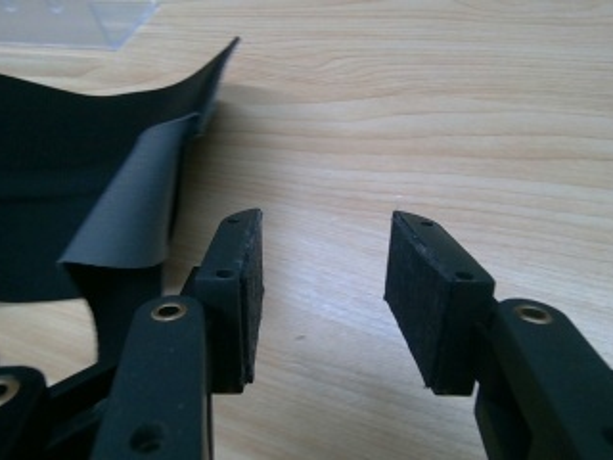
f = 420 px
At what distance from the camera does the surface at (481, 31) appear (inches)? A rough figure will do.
9 in or so.
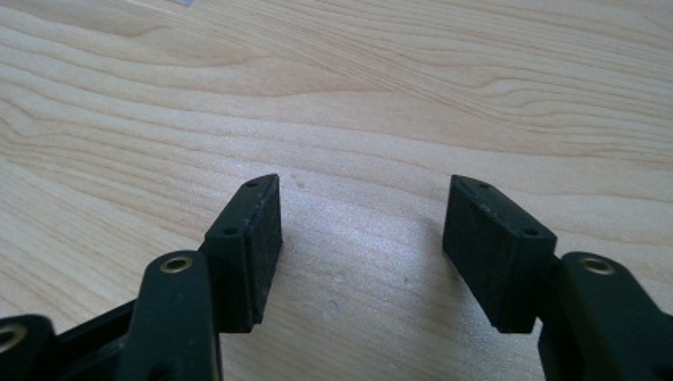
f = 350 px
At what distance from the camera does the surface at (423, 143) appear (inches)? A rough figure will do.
5 in or so.
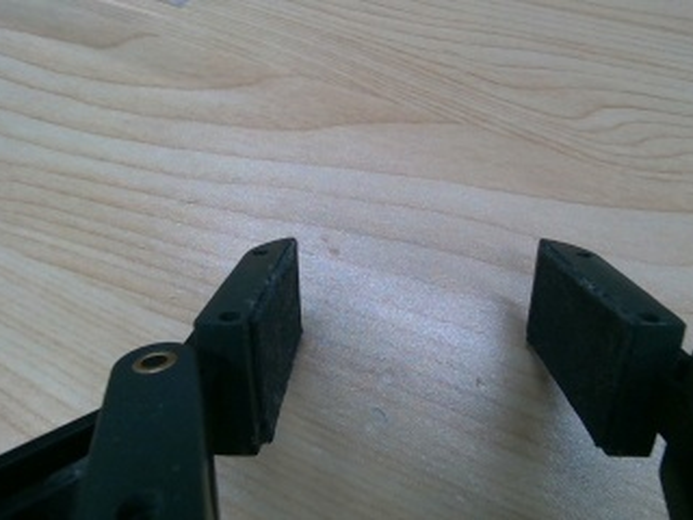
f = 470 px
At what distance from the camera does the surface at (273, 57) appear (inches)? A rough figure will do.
6 in or so.
